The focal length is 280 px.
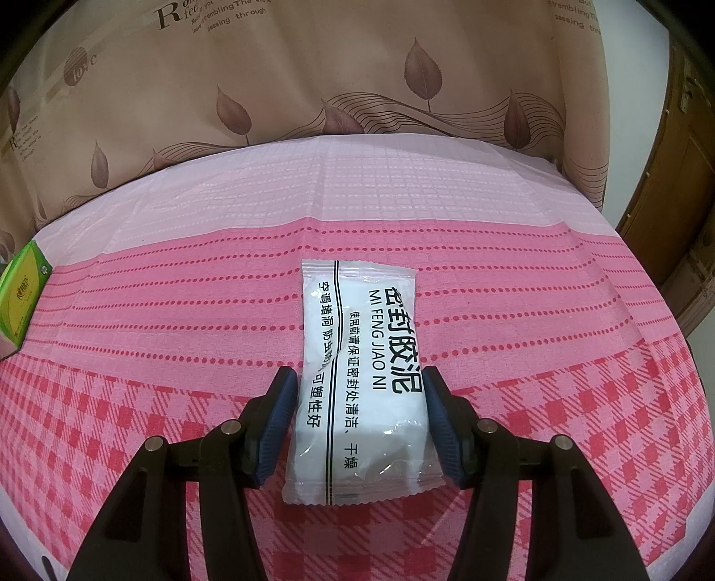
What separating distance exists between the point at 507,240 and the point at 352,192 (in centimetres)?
13.6

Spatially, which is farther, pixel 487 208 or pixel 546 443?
pixel 487 208

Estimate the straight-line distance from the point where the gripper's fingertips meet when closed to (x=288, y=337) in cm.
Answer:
4.1

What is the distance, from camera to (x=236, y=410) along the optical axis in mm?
111

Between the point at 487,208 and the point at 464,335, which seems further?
the point at 487,208

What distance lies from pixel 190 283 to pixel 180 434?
0.103 m

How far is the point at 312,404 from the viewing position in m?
0.097

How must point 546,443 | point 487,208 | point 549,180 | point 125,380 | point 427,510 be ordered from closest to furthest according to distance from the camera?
point 546,443 → point 427,510 → point 125,380 → point 487,208 → point 549,180

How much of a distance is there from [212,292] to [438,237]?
158 millimetres

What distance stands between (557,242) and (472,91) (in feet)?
0.839

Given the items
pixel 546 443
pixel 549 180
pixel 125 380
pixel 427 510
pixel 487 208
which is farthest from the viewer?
pixel 549 180

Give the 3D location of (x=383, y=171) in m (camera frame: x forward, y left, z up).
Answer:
(0.253, -0.027, 0.130)

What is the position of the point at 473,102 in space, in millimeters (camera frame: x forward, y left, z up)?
(287, -164, 282)

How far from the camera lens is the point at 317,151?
28.8 cm

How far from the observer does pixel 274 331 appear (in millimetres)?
139

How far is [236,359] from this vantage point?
0.128 meters

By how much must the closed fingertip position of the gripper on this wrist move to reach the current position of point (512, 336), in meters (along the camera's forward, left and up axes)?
(0.004, -0.084, 0.018)

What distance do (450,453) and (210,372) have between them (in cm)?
11.6

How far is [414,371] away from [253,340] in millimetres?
83

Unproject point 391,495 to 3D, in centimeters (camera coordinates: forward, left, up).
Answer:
(8.2, -1.3, -7.1)

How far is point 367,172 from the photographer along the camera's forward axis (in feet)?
0.826

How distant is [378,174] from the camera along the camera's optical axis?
0.813 ft

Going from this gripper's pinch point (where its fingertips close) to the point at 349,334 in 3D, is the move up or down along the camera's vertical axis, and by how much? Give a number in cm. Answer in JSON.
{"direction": "up", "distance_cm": 2.3}

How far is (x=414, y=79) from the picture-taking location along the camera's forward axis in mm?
270

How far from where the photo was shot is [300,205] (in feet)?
0.705

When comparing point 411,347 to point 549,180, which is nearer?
point 411,347

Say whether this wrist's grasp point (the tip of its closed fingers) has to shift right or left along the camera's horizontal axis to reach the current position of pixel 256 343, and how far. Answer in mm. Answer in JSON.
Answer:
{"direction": "left", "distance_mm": 53}
